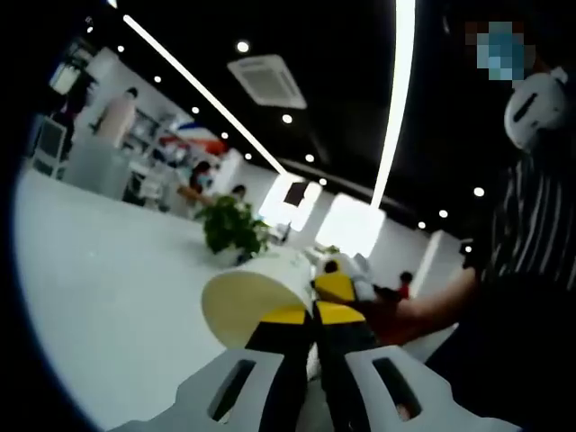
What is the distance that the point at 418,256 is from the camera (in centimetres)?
491.0

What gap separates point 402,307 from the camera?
243mm

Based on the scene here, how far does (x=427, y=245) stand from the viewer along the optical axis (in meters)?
4.933

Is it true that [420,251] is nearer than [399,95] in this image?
No

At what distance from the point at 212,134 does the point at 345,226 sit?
4961mm

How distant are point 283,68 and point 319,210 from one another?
4.526 m

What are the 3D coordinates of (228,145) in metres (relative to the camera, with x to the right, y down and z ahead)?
(-2.691, -2.557, 5.673)

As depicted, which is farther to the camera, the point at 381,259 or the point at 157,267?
the point at 381,259

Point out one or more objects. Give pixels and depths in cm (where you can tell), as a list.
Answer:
- white desk [99,297]
- pale round paper cup [255,300]: 9.9 cm

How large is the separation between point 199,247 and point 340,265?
867mm

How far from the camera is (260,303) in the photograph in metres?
0.099

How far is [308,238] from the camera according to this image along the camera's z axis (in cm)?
569.0

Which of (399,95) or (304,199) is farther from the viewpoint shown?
(304,199)

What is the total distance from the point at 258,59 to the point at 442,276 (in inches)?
220.52

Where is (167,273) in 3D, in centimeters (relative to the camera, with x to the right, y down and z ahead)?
(-45.6, 16.8, 48.3)

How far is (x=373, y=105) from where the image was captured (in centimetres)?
213.1

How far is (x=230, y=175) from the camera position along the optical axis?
6.134m

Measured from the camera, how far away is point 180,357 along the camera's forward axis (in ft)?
0.762
